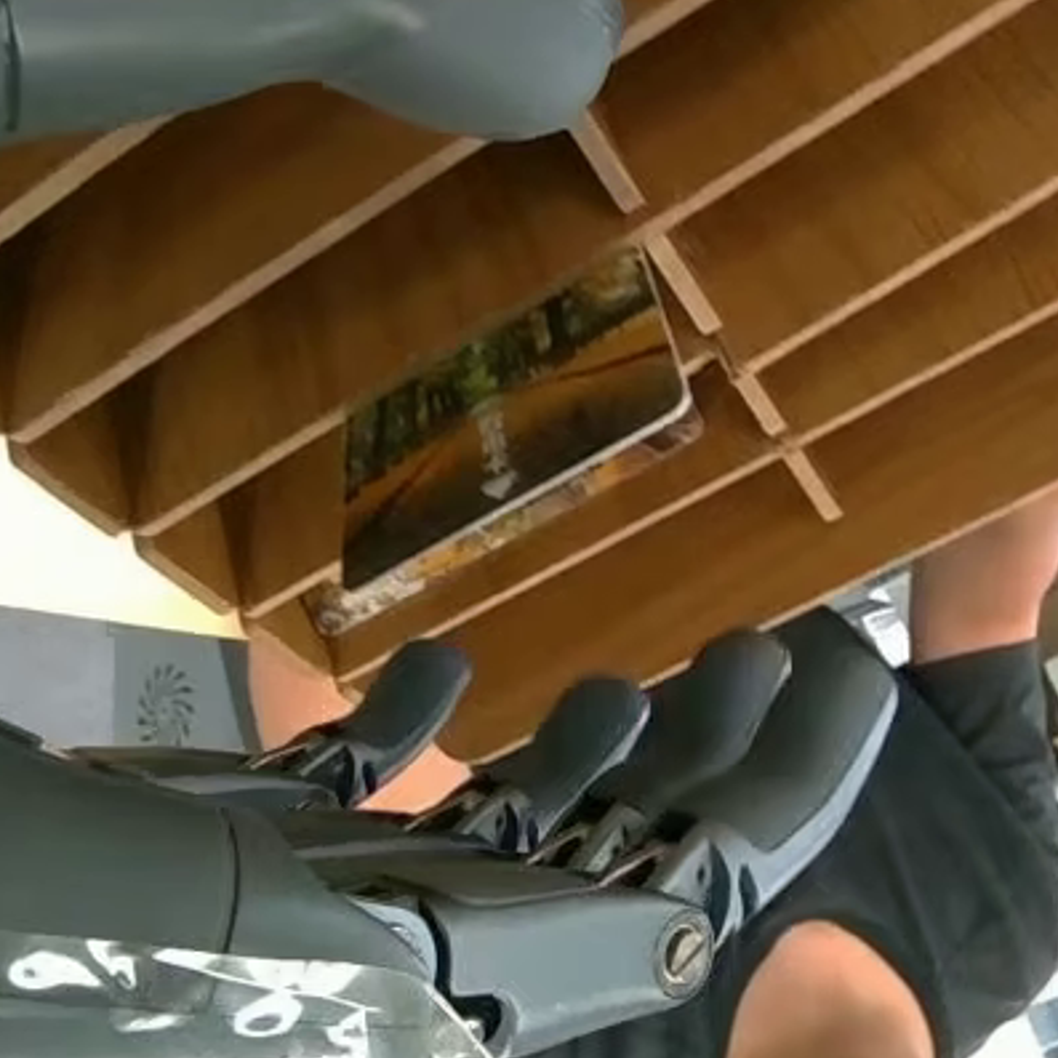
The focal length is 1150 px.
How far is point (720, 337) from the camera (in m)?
0.178
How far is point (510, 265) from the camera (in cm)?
16.9
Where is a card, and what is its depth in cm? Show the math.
Position in the image: (507, 411)
Edge pixels: (345, 522), (668, 336)
Apparent span = √((668 − 345)² + (522 − 336)²) = 373 px
Physical span ≈ 5.2 cm
Depth = focal length × physical span / apparent span = 1150 × 5.2 / 373 = 16.0 cm
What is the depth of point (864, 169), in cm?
17.5
